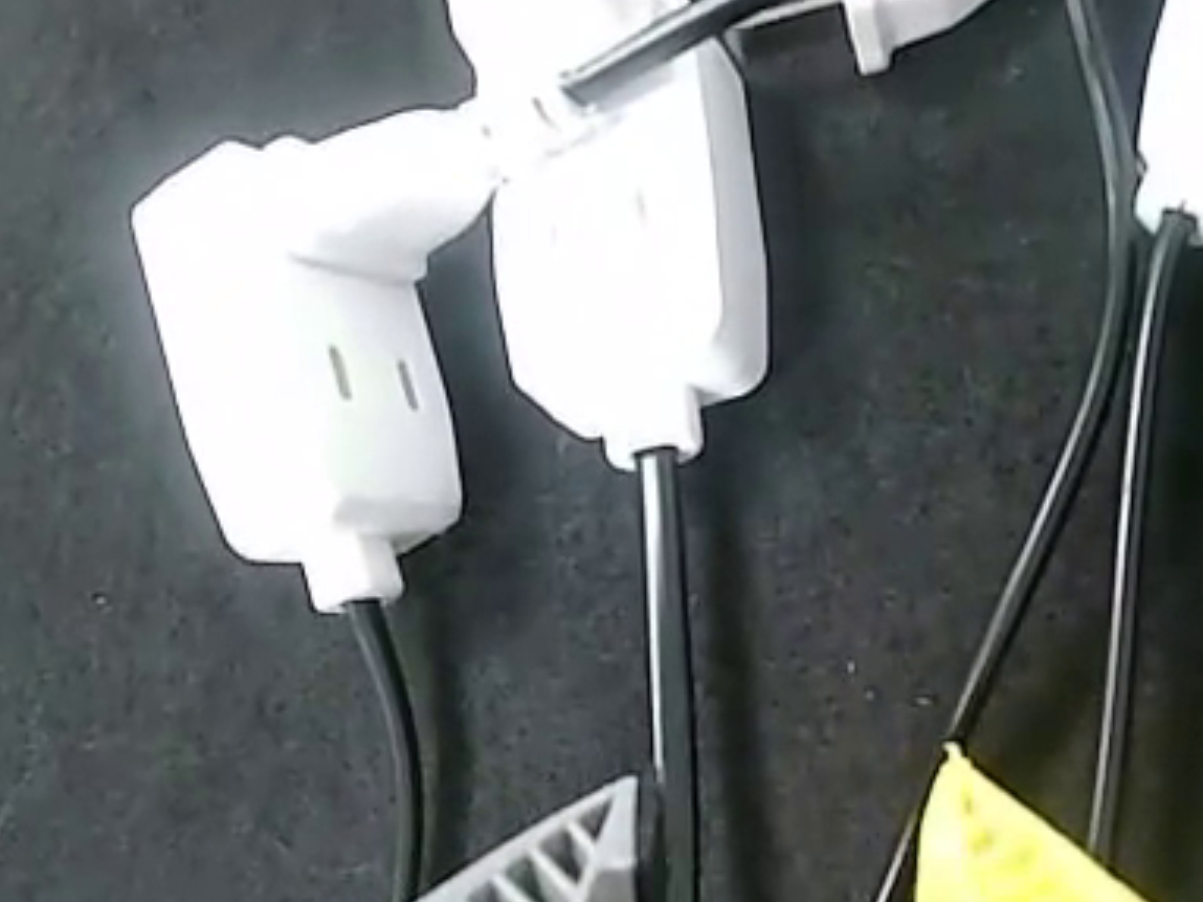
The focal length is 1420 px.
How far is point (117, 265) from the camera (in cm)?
23.1
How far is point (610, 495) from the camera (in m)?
0.18
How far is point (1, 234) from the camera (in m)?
0.24
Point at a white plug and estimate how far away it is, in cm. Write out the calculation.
Location: (284, 253)
Edge pixels: (306, 143), (380, 599)
Apparent span = √((380 − 306)² + (599 − 143)²) = 462 px
True span ≈ 5.6 cm
Distance from the camera = focal length × true span ÷ apparent span = 1420 × 5.6 ÷ 462 = 17.2 cm
